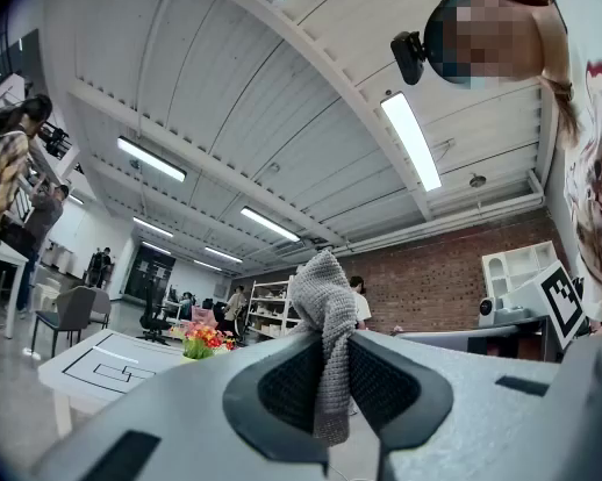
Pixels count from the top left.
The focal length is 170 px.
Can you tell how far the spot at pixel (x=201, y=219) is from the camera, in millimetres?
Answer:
Somewhere near 4137 millimetres.
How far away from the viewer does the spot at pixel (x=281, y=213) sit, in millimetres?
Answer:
Estimated at 3155 millimetres.
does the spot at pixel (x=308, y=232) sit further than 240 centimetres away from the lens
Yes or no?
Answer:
Yes.
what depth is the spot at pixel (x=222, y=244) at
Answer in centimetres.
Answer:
Estimated at 581.6 centimetres.
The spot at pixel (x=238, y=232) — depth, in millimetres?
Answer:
Approximately 4596 millimetres.
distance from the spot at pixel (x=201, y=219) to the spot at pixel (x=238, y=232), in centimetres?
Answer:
~98.6 centimetres
